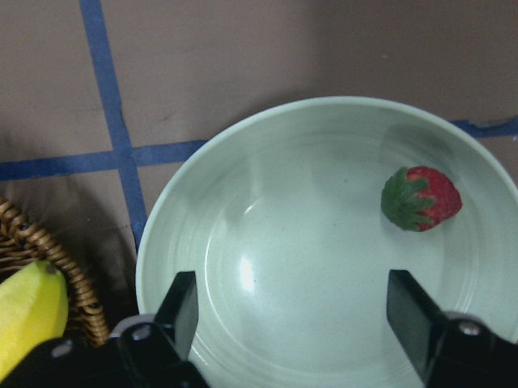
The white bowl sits 0.20 m from the camera.
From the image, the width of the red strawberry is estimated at 0.03 m.
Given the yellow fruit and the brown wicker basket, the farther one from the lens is the brown wicker basket.
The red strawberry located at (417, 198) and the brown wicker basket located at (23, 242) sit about 0.20 m from each other.
